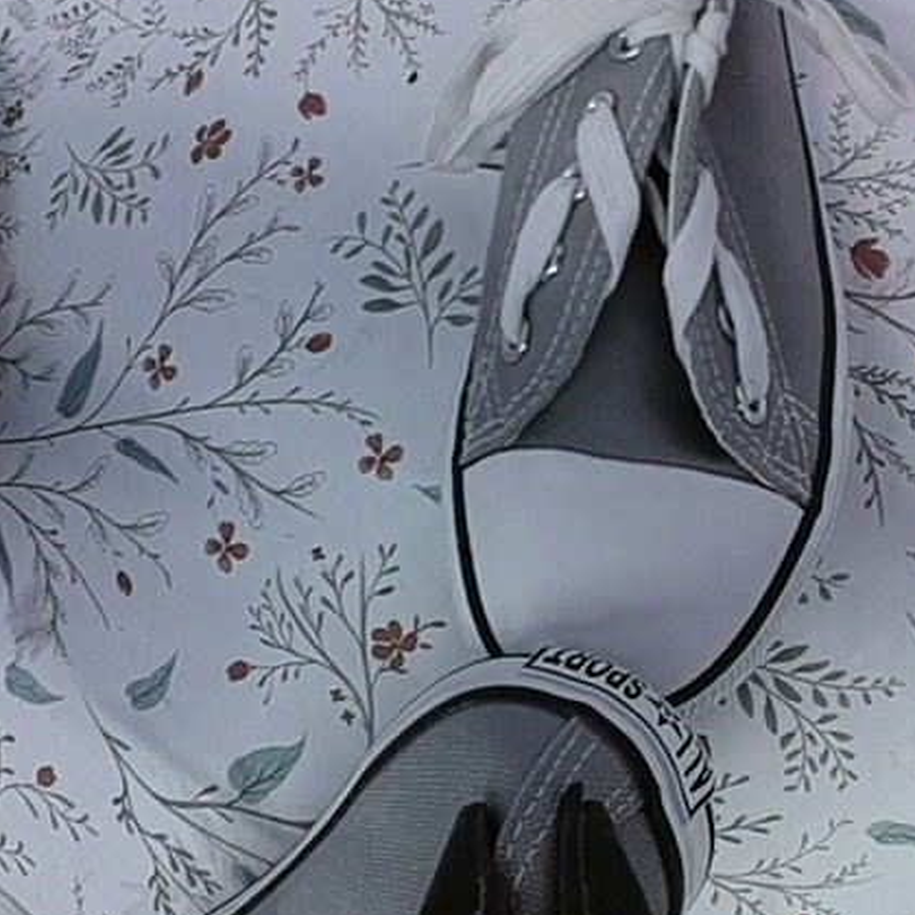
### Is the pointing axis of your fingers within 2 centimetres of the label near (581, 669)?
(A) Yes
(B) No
(A)

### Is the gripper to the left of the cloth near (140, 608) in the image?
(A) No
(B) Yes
(A)

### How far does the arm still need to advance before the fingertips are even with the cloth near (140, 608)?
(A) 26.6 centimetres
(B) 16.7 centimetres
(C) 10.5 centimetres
(C)

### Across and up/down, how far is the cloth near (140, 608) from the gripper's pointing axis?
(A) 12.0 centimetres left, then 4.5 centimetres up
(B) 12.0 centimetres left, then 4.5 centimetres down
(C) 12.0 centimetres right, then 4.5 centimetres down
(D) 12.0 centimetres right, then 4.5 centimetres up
(B)

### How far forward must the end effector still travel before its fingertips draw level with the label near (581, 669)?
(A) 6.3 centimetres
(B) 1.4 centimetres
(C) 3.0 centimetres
(C)

